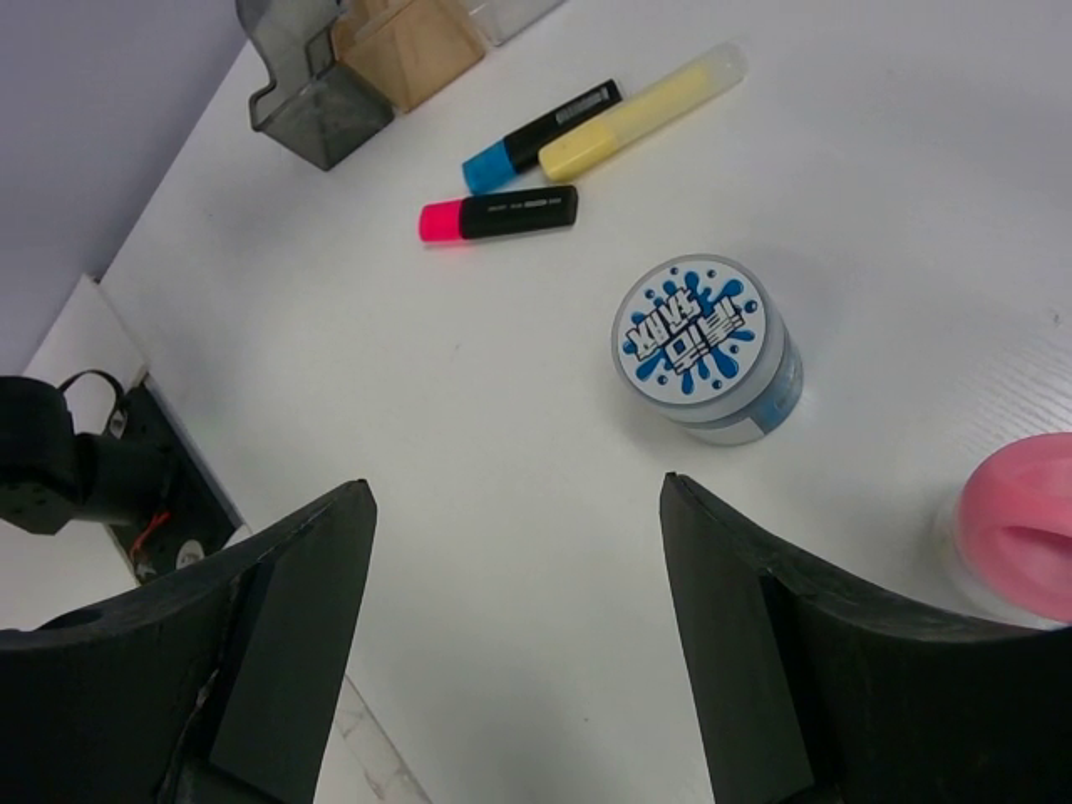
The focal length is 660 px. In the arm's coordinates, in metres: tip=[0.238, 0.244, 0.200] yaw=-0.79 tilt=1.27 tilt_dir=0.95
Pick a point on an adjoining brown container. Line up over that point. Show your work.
Adjoining brown container: pixel (407, 46)
Going straight down, the gripper lands at: (722, 568)
Gap right in the image ≈ -0.149 m
Gap up in the image ≈ 0.331 m
Image right, in the arm's axes = (cos(yaw), sin(yaw)) = (cos(-0.79), sin(-0.79)) = (0.704, -0.710)
Image up, in the arm's axes = (-sin(yaw), cos(yaw)) = (0.710, 0.704)
Move = gap right · image right + gap up · image up = -0.149 · (0.704, -0.710) + 0.331 · (0.710, 0.704) = (0.130, 0.339) m
Goal = tip + move = (0.238, 0.244) + (0.130, 0.339) = (0.368, 0.583) m
Length of the move = √(0.130² + 0.339²) = 0.363 m
Lined up before moving (within 0.02 m)? 0.363 ≥ 0.02, so no
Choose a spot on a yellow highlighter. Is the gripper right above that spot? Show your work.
Yellow highlighter: pixel (712, 74)
Going straight down, the gripper lands at: (722, 568)
Gap right in the image ≈ 0.029 m
Gap up in the image ≈ 0.247 m
Image right, in the arm's axes = (cos(yaw), sin(yaw)) = (cos(-0.79), sin(-0.79)) = (0.704, -0.710)
Image up, in the arm's axes = (-sin(yaw), cos(yaw)) = (0.710, 0.704)
Move = gap right · image right + gap up · image up = 0.029 · (0.704, -0.710) + 0.247 · (0.710, 0.704) = (0.196, 0.153) m
Goal = tip + move = (0.238, 0.244) + (0.196, 0.153) = (0.434, 0.397) m
Length of the move = √(0.196² + 0.153²) = 0.249 m
Lined up (within 0.02 m)? 0.249 ≥ 0.02, so no
